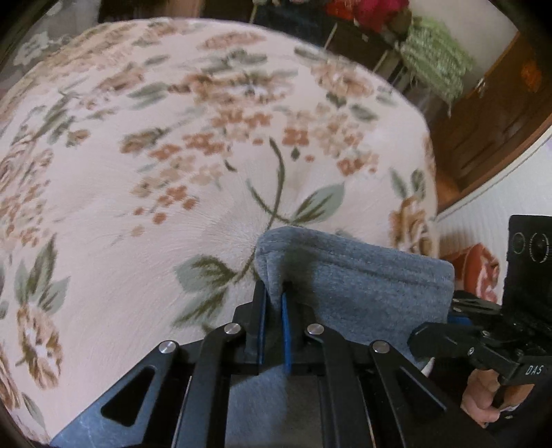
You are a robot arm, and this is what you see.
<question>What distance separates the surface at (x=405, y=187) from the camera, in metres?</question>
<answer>about 0.26m</answer>
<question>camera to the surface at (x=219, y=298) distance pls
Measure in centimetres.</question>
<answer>about 16cm</answer>
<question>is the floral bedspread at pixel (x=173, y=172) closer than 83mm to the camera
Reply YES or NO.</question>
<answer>NO</answer>
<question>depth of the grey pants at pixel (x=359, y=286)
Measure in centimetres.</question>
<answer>about 11cm</answer>
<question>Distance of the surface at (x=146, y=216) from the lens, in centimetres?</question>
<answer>about 17cm</answer>
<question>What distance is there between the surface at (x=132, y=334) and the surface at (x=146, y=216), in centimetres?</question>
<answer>about 10cm</answer>
